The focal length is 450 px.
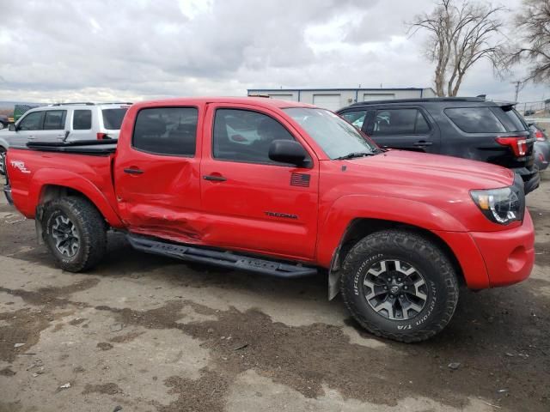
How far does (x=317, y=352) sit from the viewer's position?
10.7 feet

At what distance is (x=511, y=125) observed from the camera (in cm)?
625

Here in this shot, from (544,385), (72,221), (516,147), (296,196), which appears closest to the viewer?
(544,385)

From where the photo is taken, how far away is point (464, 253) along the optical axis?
10.1 ft

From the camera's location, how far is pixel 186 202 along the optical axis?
161 inches

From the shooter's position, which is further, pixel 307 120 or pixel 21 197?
pixel 21 197

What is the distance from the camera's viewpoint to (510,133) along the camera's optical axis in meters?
6.02

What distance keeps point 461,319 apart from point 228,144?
248 centimetres

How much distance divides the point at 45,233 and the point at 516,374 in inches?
182

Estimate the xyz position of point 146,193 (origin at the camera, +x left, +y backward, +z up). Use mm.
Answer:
(1227, -4316, 119)

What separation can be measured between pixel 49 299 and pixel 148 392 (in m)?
1.97

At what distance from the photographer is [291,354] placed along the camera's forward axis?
321 cm

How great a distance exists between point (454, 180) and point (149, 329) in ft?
8.45

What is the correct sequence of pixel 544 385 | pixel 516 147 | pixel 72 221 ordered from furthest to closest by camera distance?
1. pixel 516 147
2. pixel 72 221
3. pixel 544 385

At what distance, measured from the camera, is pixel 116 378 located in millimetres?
2918

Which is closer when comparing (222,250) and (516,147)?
(222,250)

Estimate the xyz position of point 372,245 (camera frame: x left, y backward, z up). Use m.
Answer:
(-0.72, -3.35, -0.29)

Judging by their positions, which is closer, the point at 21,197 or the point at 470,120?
the point at 21,197

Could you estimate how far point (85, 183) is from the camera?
4.64m

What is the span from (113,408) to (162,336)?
0.86m

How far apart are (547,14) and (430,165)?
34.2 m

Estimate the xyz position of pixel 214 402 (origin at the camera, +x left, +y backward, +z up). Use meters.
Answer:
(0.36, -2.67, -1.16)

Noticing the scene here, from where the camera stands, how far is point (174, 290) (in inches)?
173
